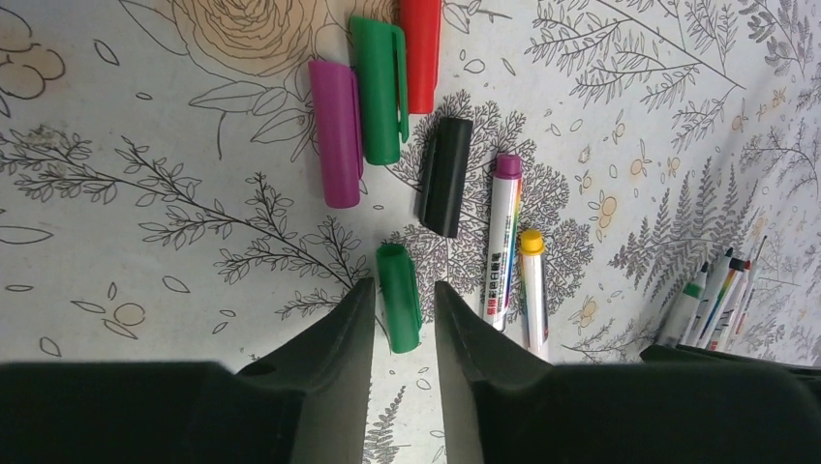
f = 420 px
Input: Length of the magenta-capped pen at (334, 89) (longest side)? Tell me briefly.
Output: About 41 mm.
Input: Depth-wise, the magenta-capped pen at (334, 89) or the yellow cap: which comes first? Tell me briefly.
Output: It looks like the magenta-capped pen is nearer.
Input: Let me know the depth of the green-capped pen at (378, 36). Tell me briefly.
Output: 113 mm or so.
